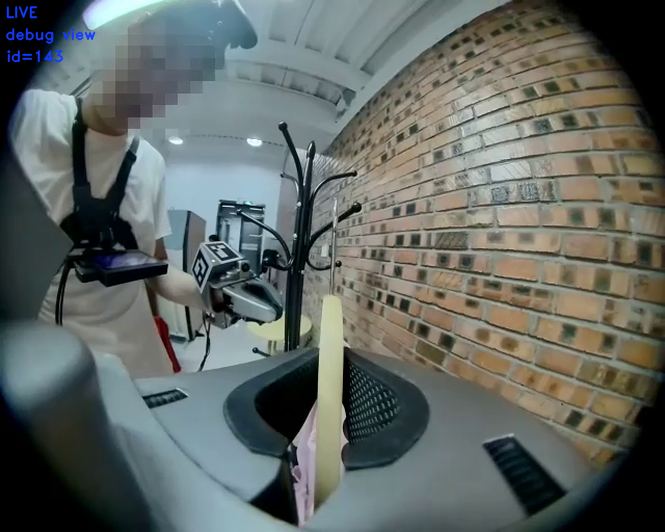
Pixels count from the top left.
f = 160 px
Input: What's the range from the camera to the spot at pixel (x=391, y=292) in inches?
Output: From the viewpoint of this photo, the spot at pixel (x=391, y=292) is 25.4 inches away.
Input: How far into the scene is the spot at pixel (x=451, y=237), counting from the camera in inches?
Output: The camera is separated from the spot at pixel (x=451, y=237) by 16.3 inches.
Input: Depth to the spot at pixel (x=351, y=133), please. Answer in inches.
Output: The distance between the lens and the spot at pixel (x=351, y=133) is 37.5 inches.
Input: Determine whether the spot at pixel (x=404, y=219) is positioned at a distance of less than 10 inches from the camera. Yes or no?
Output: No.
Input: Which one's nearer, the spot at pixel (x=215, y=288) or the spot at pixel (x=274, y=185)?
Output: In this photo, of the spot at pixel (x=215, y=288) and the spot at pixel (x=274, y=185), the one closer to the camera is the spot at pixel (x=215, y=288).
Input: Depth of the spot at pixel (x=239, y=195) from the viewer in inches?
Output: Looking through the camera, the spot at pixel (x=239, y=195) is about 190.5 inches away.
